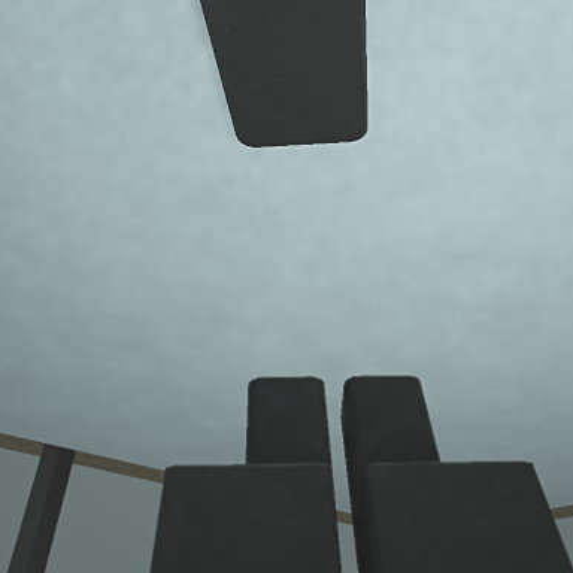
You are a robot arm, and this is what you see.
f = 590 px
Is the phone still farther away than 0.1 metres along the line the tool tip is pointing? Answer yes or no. yes
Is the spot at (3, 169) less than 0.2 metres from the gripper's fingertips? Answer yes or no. no
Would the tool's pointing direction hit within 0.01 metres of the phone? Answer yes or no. no
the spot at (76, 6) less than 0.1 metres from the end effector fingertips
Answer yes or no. no
